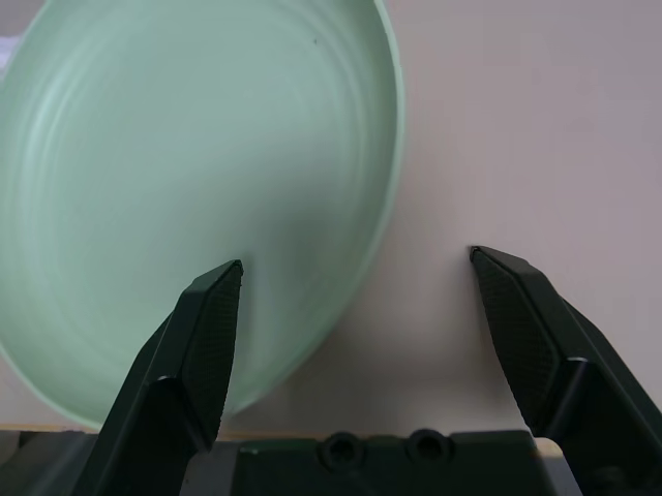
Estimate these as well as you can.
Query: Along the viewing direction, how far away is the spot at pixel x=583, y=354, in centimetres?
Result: It's roughly 7.8 centimetres from the lens.
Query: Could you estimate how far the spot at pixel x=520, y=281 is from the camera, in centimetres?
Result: Approximately 9.8 centimetres.
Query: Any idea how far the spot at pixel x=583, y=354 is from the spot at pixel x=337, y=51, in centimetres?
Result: That's roughly 13.7 centimetres.
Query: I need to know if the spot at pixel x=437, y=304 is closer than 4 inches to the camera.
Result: No
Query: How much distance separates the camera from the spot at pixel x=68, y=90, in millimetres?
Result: The depth is 197 millimetres.
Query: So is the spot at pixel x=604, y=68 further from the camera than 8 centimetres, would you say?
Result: Yes
